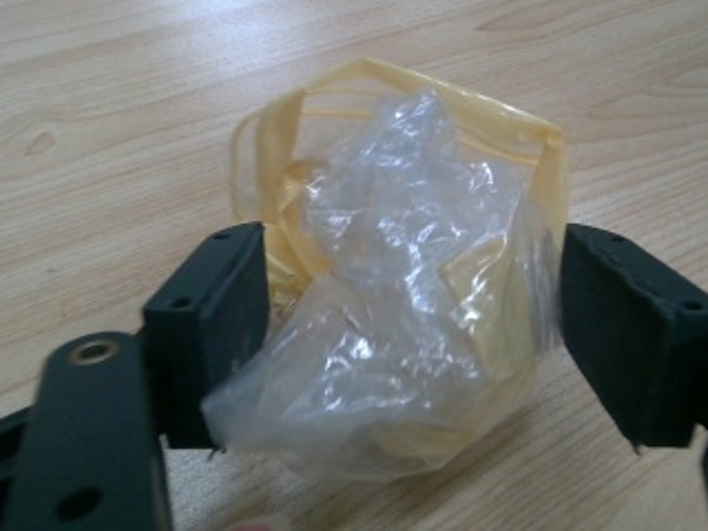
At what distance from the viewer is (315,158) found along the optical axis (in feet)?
0.407

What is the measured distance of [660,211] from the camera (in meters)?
0.141

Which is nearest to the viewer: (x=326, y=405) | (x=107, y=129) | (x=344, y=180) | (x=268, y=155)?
(x=326, y=405)

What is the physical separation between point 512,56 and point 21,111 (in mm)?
164

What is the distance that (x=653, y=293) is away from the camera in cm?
7.1

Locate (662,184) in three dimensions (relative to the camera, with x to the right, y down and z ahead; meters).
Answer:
(0.098, -0.026, 0.146)

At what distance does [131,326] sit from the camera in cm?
11.8

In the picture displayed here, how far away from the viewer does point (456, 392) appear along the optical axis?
0.080m

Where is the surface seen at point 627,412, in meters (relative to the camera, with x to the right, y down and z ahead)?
(0.045, 0.024, 0.076)

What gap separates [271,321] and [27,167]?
9.4 centimetres

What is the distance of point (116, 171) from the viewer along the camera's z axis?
14.1 cm

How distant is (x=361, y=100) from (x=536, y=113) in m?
0.060

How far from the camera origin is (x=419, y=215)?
0.096 meters

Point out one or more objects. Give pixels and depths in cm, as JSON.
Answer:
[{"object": "crumpled plastic bag", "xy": [412, 299], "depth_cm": 8.6}]

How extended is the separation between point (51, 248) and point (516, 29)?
0.174m

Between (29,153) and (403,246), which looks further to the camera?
(29,153)

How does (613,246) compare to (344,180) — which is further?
(344,180)

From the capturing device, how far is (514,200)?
3.98 inches
